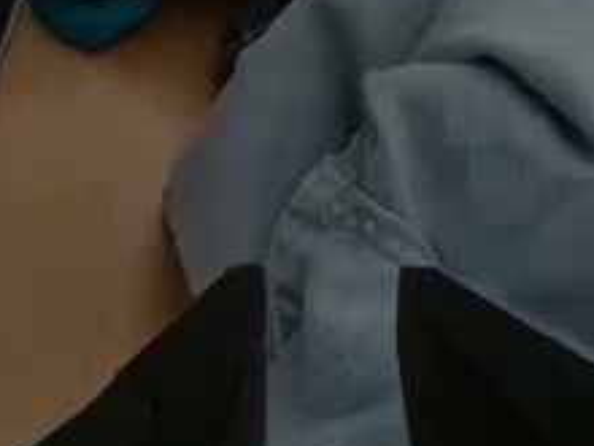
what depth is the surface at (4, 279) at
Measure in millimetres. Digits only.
296
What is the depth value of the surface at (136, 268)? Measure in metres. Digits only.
0.308
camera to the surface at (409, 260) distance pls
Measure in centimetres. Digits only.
21.0
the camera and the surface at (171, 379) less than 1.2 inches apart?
nope
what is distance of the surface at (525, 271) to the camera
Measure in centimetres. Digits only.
22.6
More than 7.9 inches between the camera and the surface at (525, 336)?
nope
